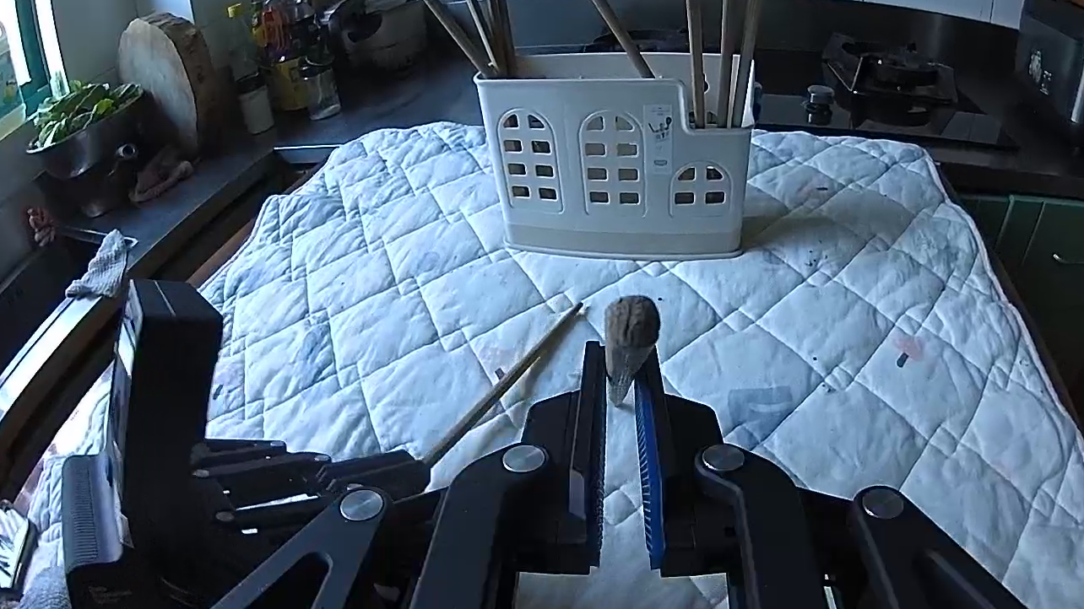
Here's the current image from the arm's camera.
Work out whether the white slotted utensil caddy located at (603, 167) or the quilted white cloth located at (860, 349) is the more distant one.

the white slotted utensil caddy

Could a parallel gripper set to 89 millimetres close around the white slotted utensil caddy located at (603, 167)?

no

